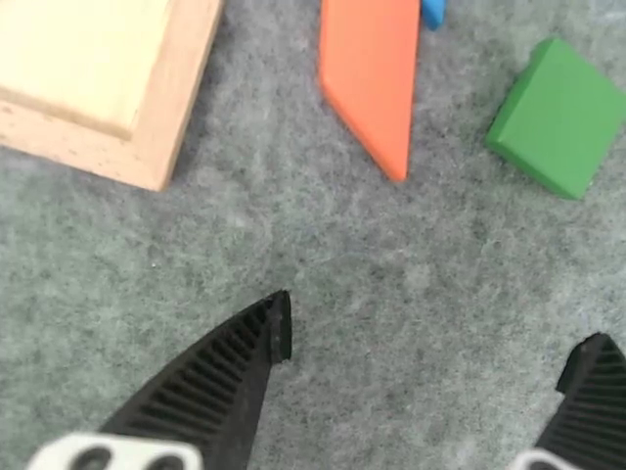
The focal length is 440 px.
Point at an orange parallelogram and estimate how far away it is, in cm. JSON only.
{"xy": [372, 69], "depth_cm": 11.7}
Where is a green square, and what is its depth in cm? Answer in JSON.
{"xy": [558, 117], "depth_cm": 13.1}
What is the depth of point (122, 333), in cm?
11.9
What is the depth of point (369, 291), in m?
0.13
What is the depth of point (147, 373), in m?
0.12
